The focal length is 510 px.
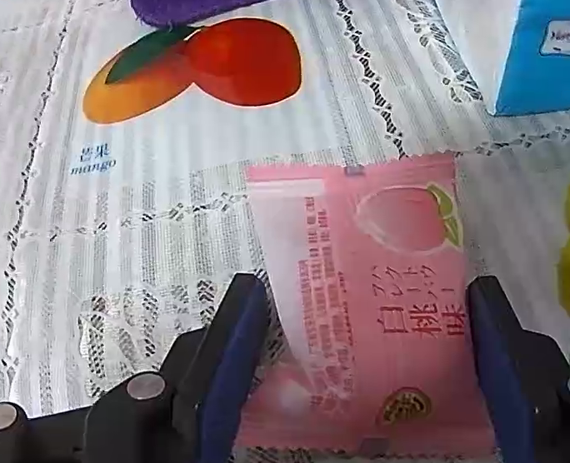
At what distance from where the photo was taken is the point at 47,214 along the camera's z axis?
5.89 inches

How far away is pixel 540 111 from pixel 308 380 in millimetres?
114

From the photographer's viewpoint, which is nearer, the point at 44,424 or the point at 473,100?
the point at 44,424

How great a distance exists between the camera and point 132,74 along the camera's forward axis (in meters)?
0.179

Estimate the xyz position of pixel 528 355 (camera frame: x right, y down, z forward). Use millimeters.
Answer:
(42, 23, 81)

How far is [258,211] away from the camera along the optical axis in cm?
11.7

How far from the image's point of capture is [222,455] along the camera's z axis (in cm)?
8.0

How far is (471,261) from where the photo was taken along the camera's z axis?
0.128 m

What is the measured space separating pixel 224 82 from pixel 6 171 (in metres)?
0.085

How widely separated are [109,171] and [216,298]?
5.8 cm

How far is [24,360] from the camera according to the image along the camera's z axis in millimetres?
125

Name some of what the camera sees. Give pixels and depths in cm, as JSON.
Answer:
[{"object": "pink peach snack packet", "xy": [367, 298], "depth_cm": 10.6}]

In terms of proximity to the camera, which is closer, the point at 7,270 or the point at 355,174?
the point at 355,174

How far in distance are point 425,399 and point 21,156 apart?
149 millimetres

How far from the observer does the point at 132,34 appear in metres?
0.191

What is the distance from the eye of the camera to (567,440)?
0.211 feet

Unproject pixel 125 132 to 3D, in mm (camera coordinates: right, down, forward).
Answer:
(-54, -31, 164)

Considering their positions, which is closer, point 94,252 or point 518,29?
point 518,29
